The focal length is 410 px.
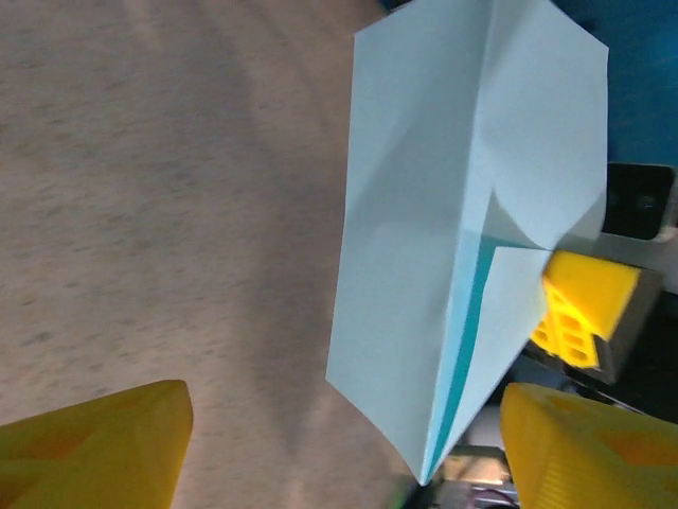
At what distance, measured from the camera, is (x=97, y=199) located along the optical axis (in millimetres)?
210

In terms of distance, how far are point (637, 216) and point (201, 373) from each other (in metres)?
0.269

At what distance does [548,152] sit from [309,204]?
0.820 feet

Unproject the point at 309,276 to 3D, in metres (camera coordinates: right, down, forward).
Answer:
(-0.026, 0.020, 0.374)

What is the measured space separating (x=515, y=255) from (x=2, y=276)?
21.0 centimetres

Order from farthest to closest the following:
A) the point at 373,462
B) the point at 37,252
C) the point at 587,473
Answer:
the point at 373,462, the point at 37,252, the point at 587,473

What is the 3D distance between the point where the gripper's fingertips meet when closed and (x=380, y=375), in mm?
85

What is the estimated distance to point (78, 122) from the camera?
0.680 feet

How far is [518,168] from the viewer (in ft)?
0.526

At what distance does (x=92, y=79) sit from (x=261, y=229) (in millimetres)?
147

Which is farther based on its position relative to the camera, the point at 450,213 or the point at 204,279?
the point at 204,279

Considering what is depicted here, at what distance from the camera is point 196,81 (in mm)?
283

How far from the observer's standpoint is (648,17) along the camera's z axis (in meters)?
0.615

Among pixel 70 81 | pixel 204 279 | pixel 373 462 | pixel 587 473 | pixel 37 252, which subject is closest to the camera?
pixel 587 473

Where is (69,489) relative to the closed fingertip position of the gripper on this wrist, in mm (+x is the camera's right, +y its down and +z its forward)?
(-38, -2, -37)

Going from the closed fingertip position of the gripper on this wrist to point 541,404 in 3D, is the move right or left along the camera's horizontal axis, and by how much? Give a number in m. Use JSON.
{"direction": "right", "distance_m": 0.037}

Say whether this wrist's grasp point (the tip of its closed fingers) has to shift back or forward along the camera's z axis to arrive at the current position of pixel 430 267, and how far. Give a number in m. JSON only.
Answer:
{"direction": "forward", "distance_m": 0.063}

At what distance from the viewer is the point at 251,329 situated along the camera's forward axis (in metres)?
0.297

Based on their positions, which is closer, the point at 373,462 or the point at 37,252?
the point at 37,252

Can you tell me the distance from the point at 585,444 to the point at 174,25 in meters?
0.313

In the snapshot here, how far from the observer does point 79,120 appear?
0.207 m

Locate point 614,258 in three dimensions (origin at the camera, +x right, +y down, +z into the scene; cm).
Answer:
(15.9, 0.2, 23.5)

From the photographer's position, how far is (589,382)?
0.210 m

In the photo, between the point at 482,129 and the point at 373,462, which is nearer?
the point at 482,129

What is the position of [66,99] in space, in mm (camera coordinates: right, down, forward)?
(-136, -77, 203)

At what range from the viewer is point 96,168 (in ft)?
0.696

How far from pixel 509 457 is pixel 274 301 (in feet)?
0.819
